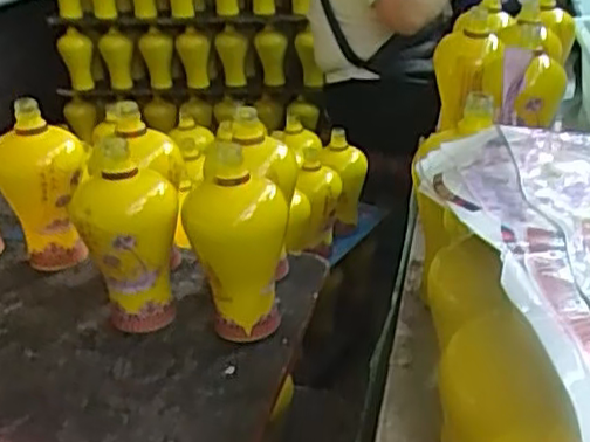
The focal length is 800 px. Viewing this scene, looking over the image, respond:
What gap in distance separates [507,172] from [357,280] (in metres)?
1.168

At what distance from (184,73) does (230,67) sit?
0.139 m

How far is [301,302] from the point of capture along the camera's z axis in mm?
950

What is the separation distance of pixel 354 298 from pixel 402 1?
0.646 metres

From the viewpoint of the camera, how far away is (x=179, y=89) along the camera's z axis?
230.8 centimetres

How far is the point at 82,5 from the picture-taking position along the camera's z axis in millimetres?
2192

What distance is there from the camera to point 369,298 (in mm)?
1695

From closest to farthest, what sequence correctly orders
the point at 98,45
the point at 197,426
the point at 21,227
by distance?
1. the point at 197,426
2. the point at 21,227
3. the point at 98,45

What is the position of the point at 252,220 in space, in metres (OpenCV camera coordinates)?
(-0.042, 0.000, 0.817)

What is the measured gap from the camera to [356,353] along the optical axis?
1716 millimetres

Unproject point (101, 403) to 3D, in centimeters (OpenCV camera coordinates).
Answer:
(-18.5, 17.7, 79.8)

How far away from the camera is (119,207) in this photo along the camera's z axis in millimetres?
859

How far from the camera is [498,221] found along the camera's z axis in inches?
19.06

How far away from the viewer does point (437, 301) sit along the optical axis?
0.571 m

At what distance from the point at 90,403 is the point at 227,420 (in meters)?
0.137

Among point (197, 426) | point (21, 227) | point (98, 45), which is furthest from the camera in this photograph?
point (98, 45)

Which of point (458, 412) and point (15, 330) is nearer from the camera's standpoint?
point (458, 412)

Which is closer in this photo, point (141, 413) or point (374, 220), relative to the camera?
point (141, 413)

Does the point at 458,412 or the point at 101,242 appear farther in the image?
the point at 101,242

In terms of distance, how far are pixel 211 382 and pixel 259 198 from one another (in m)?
0.193

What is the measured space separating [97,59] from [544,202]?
1.986m

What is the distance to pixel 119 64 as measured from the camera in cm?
229.5

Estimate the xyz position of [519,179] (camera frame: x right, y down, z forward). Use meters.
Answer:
(0.149, -0.028, 0.523)
